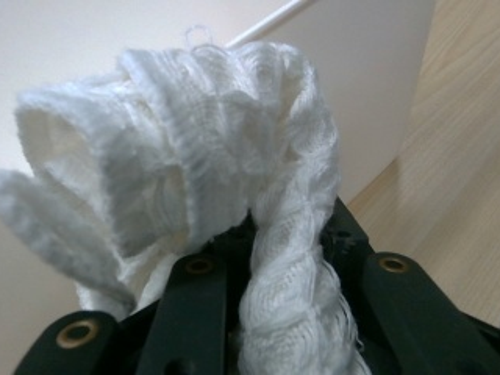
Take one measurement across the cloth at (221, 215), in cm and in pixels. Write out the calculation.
Real size ≈ 6.5 cm
Edges: (25, 243), (335, 200)
Size in pixels = √((335 - 25)² + (243 - 200)²) = 313 px
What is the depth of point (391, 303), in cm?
6.1
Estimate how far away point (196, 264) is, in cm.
7.5
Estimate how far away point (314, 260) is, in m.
0.069
